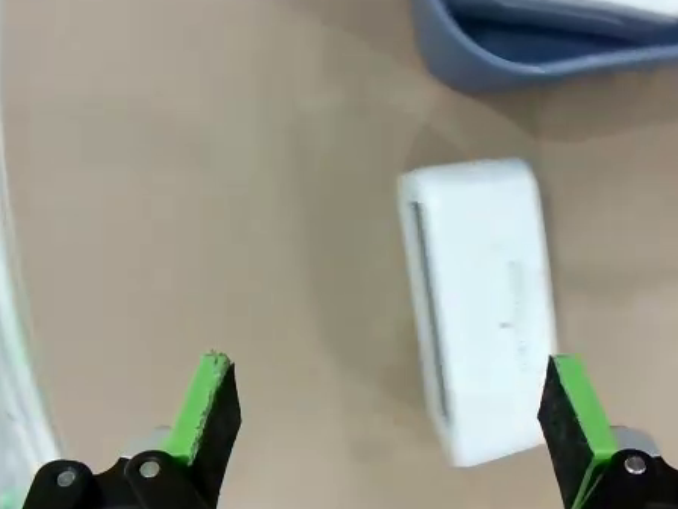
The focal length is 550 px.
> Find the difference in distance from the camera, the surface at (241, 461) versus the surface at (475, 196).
About 8.5 cm.
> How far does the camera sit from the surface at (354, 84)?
About 27.4 cm.
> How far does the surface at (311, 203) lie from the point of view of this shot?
Around 28.0 cm.
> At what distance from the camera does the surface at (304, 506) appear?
The depth is 29.7 cm.
